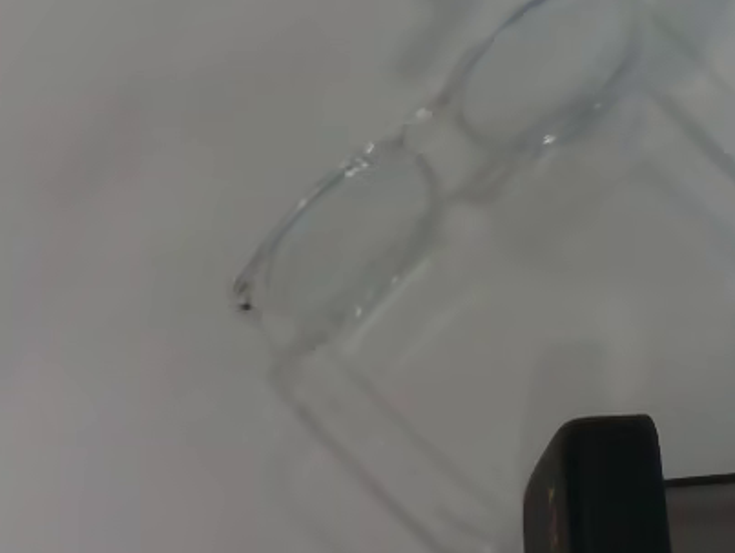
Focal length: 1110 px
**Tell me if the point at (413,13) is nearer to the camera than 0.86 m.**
yes

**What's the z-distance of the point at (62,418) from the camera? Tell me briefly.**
The depth of the point at (62,418) is 0.394 m.

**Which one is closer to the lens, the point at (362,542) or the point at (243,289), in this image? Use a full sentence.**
Between the point at (362,542) and the point at (243,289), the one that comes first in depth is the point at (362,542).

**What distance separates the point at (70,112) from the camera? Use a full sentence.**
From the viewpoint of this photo, the point at (70,112) is 0.456 m away.

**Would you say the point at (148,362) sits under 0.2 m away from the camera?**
no

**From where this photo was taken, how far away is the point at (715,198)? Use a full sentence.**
The camera is separated from the point at (715,198) by 0.312 m.

